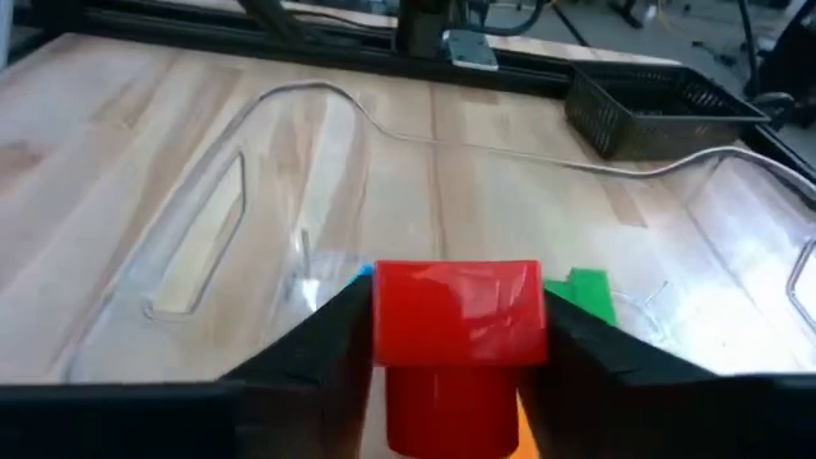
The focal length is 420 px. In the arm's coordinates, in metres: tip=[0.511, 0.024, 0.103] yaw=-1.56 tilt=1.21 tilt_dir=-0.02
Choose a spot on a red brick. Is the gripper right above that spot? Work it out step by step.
Red brick: pixel (459, 320)
Going straight down, the gripper lands at: (405, 457)
Offset right in the image ≈ -0.001 m
Offset up in the image ≈ -0.022 m (measured parallel to the ground, though from here the point appears above the landing spot)
Image right, in the arm's axes = (cos(yaw), sin(yaw)) = (cos(-1.56), sin(-1.56)) = (0.011, -1.000)
Image up, in the arm's axes = (-sin(yaw), cos(yaw)) = (1.000, 0.011)
Move = offset right × image right + offset up × image up = -0.001 × (0.011, -1.000) + (-0.022) × (1.000, 0.011) = (-0.022, 0.001) m
Target = tip + move = (0.511, 0.024) + (-0.022, 0.001) = (0.489, 0.025) m
Length of the move = √((-0.022)² + 0.001²) = 0.022 m
Lined up (within 0.02 m)? 0.022 ≥ 0.02, so no
